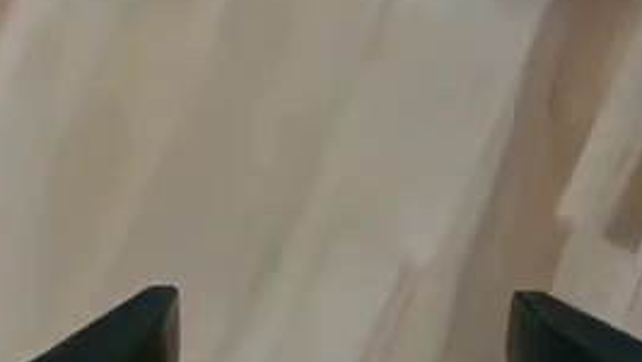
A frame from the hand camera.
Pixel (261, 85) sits 36.2 cm from the camera.
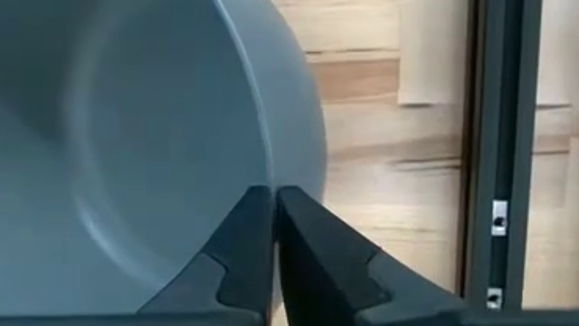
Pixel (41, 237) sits 16.2 cm from the camera.
